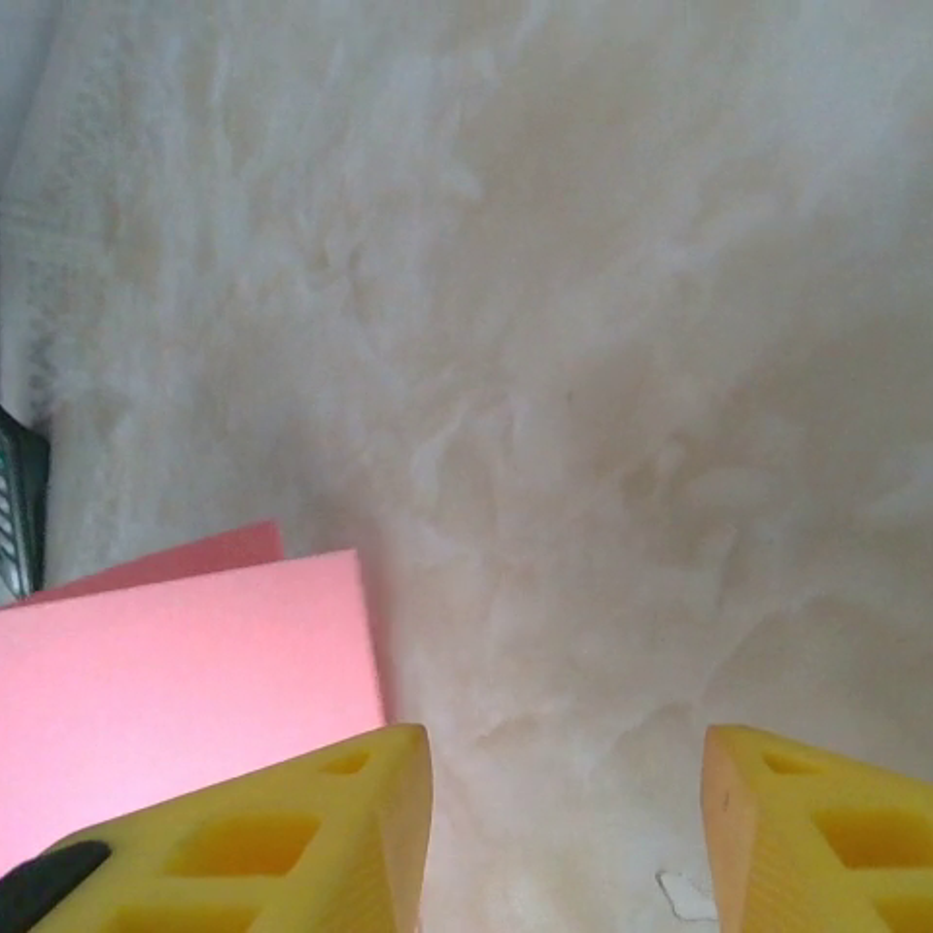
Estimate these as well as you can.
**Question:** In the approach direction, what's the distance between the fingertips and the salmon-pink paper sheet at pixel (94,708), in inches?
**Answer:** 2.1 inches.

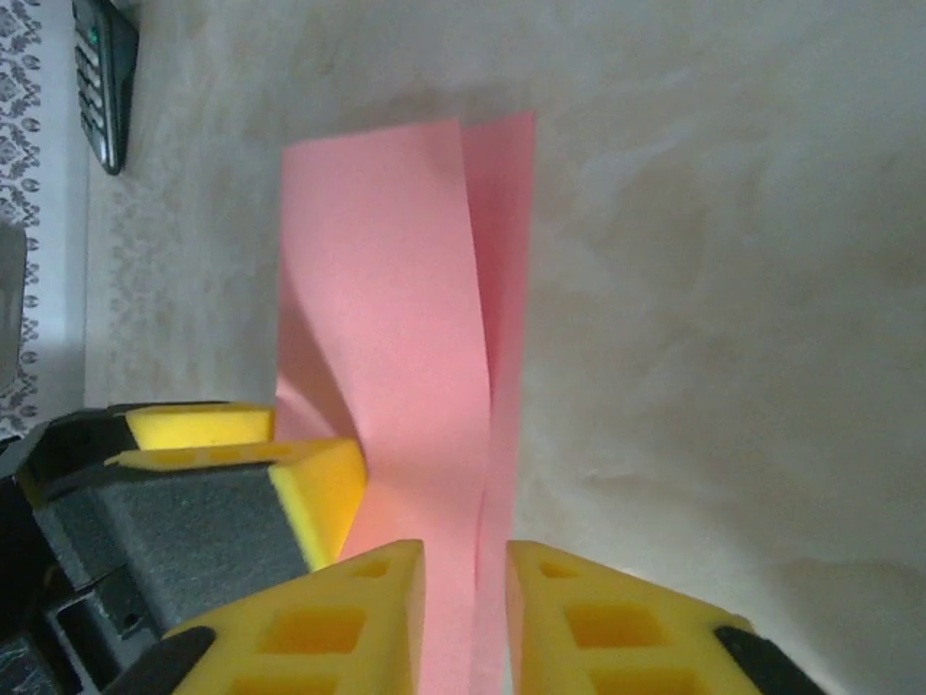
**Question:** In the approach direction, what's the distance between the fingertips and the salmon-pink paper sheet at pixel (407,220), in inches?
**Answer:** 3.5 inches.

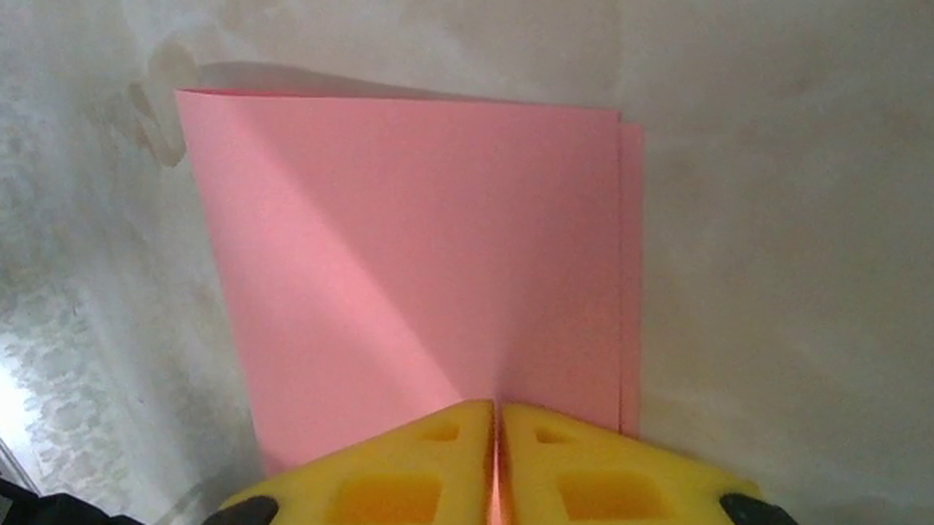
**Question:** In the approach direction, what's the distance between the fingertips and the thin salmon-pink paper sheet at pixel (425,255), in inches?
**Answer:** 0.4 inches.

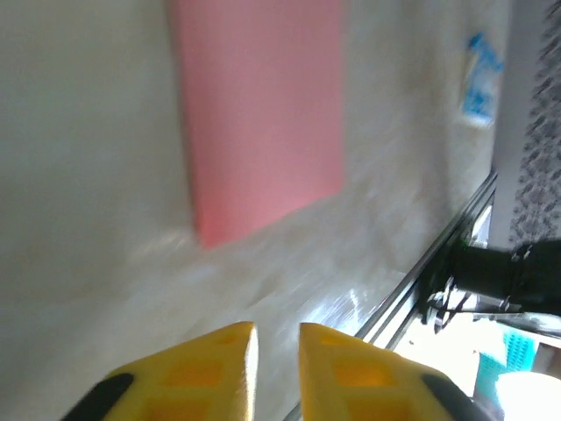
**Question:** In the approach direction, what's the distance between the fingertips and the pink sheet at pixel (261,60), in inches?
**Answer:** 2.9 inches.

